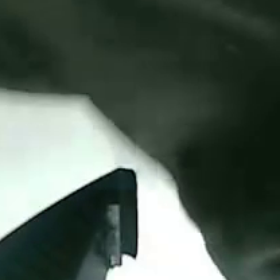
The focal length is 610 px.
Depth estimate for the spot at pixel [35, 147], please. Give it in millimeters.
About 162 millimeters.

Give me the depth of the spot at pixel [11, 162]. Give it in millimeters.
About 166 millimeters.

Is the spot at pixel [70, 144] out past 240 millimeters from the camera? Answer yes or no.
No.

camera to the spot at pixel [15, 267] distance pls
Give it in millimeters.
About 103 millimeters.

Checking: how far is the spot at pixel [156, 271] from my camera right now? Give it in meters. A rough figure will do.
About 0.18 meters.

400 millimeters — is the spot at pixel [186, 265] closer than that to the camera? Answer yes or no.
Yes.

